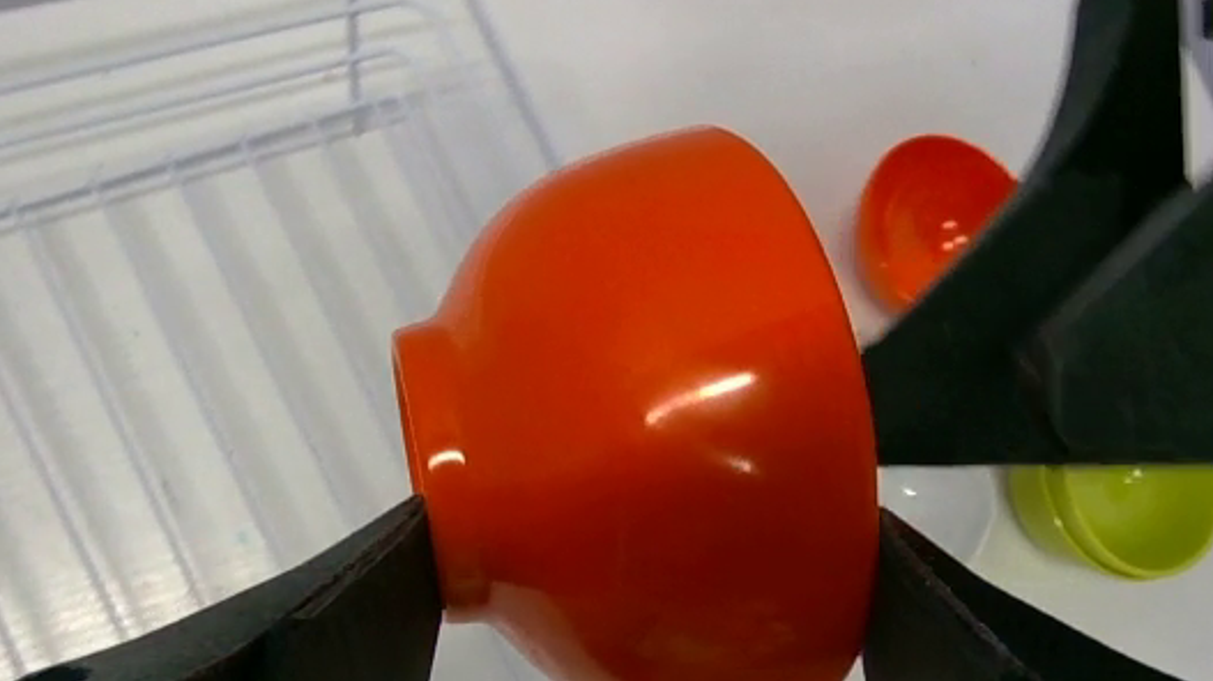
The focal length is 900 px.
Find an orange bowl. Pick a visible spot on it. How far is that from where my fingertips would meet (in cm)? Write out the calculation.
Where the fingertips would meet: pixel (655, 522), depth ≈ 14.9 cm
Orange bowl: pixel (636, 403), depth ≈ 12.2 cm
Ahead = object depth - fingertip depth = 12.2 - 14.9 = -2.7 cm
Right of the fingertips ≈ -0.2 cm
Down from the fingertips ≈ -1.9 cm
Distance = sqrt(ahead^2 + right^2 + down^2) = sqrt((-2.7)^2 + (-0.2)^2 + (-1.9)^2) = 3.3 cm
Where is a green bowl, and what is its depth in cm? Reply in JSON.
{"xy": [1138, 523], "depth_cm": 50.1}
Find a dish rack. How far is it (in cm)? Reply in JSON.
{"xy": [238, 155], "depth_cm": 40.6}
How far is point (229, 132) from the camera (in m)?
0.41
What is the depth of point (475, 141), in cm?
44.9
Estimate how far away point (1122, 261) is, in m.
0.10
